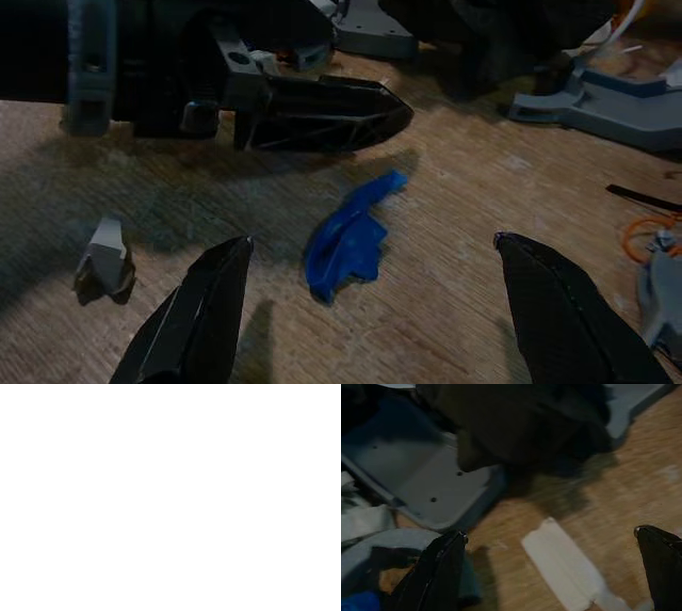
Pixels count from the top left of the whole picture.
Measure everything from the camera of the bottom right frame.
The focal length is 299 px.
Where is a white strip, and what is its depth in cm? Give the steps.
Position in the image: (568, 567)
Edges: (564, 608), (597, 570)
Span in the image = sqrt((597 - 564)^2 + (608 - 570)^2) = 50 px
Physical span: about 2.1 cm
Distance from the camera = focal length * physical span / span in the image = 299 * 2.1 / 50 = 12.6 cm
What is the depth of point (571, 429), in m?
0.12
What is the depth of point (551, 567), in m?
0.13
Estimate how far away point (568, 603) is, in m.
0.12
